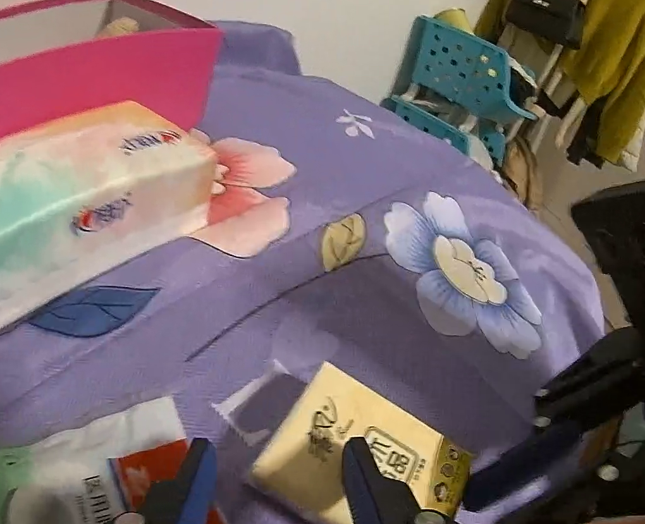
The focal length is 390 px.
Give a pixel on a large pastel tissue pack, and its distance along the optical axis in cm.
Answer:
(76, 208), 13.3 cm

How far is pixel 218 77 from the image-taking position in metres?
0.410

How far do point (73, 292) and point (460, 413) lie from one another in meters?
0.203

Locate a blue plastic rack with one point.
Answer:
(461, 75)

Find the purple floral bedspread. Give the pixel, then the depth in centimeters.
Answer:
(341, 296), 21.4 centimeters

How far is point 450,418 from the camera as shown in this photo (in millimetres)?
182

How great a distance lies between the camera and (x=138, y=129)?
17.8cm

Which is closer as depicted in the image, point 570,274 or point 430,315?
point 430,315

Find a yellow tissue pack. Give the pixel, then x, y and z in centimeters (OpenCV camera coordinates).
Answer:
(353, 411), at (1.2, 5.5, 13.6)

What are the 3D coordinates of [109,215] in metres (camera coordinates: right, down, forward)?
(-0.089, -0.024, 0.148)

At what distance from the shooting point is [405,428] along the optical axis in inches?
5.35

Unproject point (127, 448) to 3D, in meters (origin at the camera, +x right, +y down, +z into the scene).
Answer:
(-0.070, 0.065, 0.115)

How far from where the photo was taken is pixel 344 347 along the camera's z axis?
0.190 meters

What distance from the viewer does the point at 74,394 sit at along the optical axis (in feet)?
0.412

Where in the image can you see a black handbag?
(546, 14)

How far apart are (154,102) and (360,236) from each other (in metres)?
0.163

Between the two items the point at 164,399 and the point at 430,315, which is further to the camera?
the point at 430,315

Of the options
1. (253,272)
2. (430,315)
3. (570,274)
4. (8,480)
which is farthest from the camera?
(570,274)

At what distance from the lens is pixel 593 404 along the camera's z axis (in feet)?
0.463

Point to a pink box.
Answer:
(38, 88)

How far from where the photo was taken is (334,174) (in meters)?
0.309

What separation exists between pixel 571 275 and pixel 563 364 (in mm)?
131
